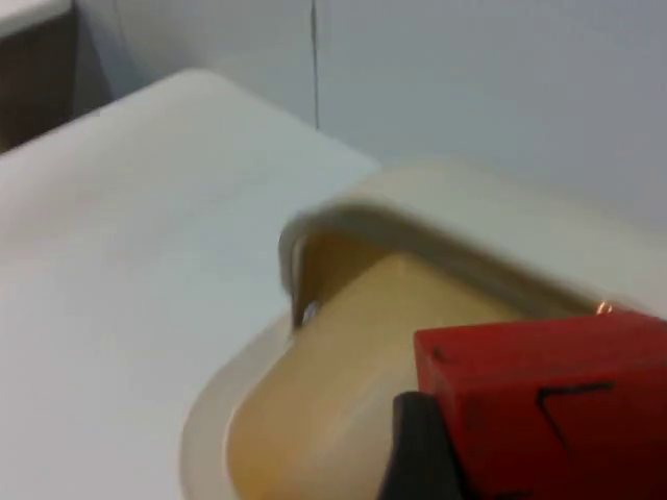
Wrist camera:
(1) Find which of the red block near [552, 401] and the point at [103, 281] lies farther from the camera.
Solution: point at [103, 281]
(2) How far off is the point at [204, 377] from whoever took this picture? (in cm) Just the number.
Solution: 50.8
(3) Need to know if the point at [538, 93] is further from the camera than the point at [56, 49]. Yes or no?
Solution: No
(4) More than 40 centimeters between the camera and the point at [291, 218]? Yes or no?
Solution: Yes
